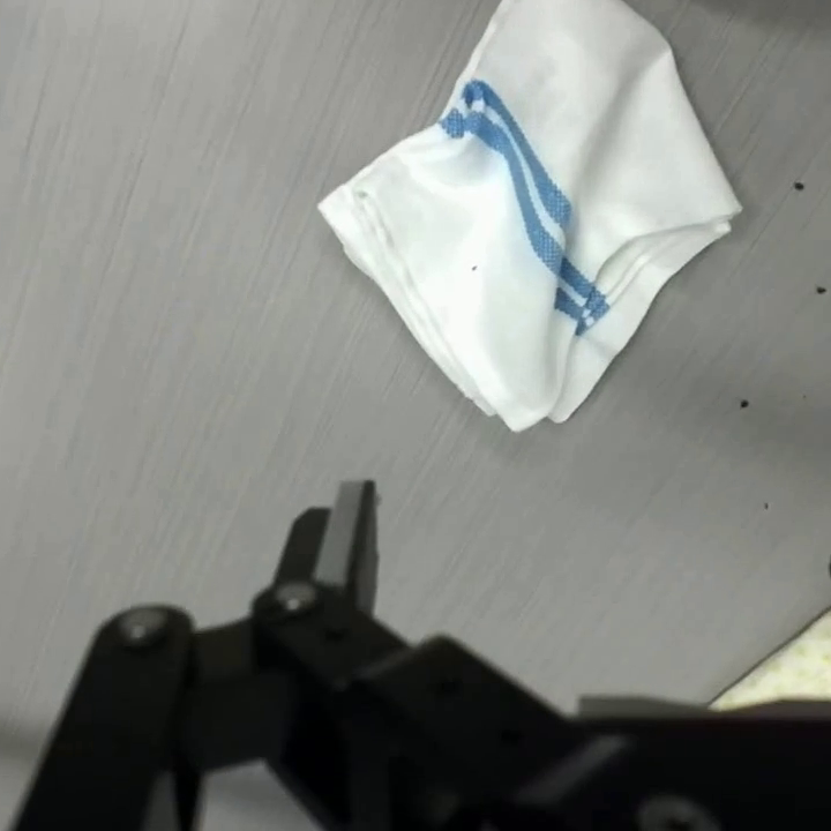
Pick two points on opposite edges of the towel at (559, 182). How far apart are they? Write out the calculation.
Real size ≈ 17.1 cm
Endpoints: (417, 340), (673, 56)
Apparent size = √((673 - 417)² + (340 - 56)²) = 382 px
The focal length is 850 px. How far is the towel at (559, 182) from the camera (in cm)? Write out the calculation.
Depth = focal length · real size / apparent size = 850 · 17.1 / 382 = 38.0 cm
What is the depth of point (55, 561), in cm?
48.0
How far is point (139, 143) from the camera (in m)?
0.371
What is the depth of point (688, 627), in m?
0.528
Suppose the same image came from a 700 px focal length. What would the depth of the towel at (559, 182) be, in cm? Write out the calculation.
Depth = focal length · real size / apparent size = 700 · 17.1 / 382 = 31.3 cm
